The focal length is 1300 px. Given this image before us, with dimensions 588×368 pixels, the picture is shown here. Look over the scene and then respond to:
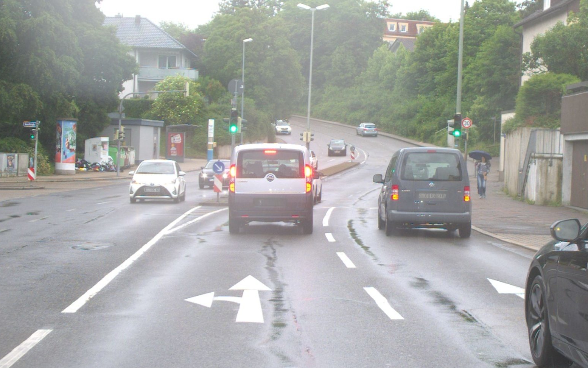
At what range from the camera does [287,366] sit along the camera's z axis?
9.64m

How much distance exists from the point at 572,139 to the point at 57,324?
37.1m

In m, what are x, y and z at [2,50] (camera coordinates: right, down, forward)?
(-16.88, -7.70, 75.00)

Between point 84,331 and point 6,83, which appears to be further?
point 6,83

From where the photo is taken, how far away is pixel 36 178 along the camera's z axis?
73.2 m

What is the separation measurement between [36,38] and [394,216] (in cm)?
5069

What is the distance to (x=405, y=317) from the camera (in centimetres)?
1270

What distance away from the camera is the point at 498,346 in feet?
36.2

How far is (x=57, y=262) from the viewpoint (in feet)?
61.1

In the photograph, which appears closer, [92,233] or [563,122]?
[92,233]

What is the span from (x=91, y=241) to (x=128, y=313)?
10655mm

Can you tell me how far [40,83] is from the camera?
246 ft

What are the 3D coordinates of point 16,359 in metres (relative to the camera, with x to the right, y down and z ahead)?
(-2.11, 1.33, 9.89)

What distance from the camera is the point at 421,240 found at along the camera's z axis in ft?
82.1

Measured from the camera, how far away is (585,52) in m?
53.8

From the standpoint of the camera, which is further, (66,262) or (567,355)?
(66,262)

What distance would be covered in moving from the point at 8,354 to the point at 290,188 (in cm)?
1631

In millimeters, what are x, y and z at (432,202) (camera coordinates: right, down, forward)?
(2728, 363, 25576)

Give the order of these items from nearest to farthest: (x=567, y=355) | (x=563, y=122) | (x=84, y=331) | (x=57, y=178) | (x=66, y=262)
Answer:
1. (x=567, y=355)
2. (x=84, y=331)
3. (x=66, y=262)
4. (x=563, y=122)
5. (x=57, y=178)

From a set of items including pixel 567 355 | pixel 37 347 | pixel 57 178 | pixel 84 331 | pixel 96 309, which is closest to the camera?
pixel 567 355

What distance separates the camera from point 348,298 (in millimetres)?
14358

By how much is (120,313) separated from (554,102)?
38723mm

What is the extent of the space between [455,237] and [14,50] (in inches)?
2098
